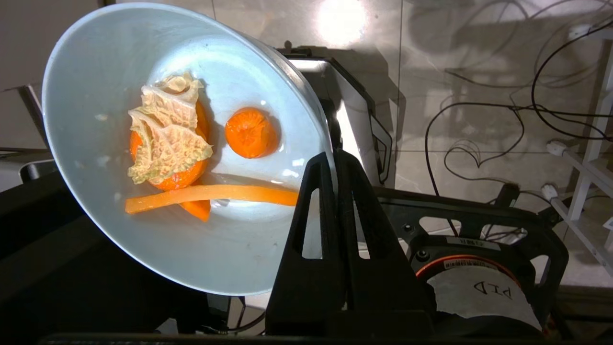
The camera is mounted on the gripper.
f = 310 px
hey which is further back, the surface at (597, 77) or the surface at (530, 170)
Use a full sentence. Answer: Of the surface at (597, 77) and the surface at (530, 170), the one sitting further away is the surface at (530, 170).
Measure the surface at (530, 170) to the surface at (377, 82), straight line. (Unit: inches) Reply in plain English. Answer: Straight-line distance, the surface at (530, 170) to the surface at (377, 82): 23.9 in.
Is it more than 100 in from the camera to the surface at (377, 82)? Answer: No.
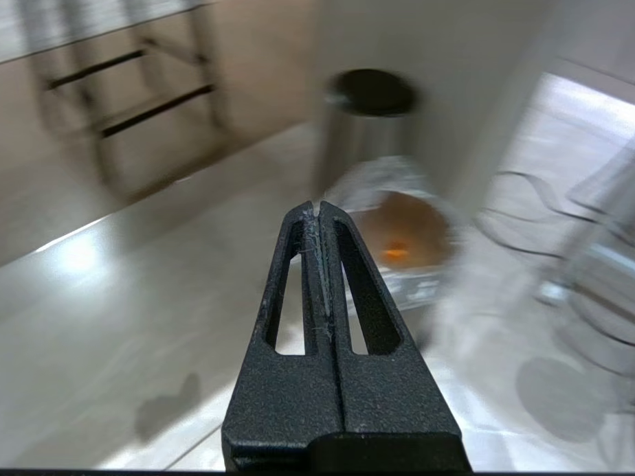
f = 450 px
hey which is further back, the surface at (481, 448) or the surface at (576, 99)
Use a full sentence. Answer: Of the surface at (481, 448) and the surface at (576, 99), the one sitting further away is the surface at (576, 99).
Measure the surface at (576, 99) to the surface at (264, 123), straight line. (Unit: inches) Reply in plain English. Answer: Straight-line distance, the surface at (576, 99) to the surface at (264, 123): 44.0 in.
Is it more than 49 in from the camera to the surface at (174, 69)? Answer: Yes.
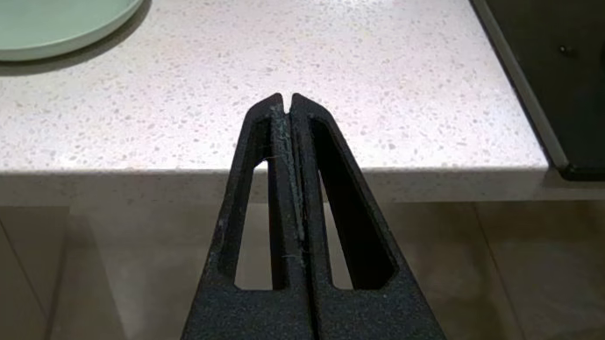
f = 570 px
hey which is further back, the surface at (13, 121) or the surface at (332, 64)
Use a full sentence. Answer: Of the surface at (13, 121) and the surface at (332, 64), the one sitting further away is the surface at (332, 64).
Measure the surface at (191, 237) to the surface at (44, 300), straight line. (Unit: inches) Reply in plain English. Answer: Straight-line distance, the surface at (191, 237) to the surface at (44, 300): 15.3 in.
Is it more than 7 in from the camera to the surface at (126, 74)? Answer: Yes.
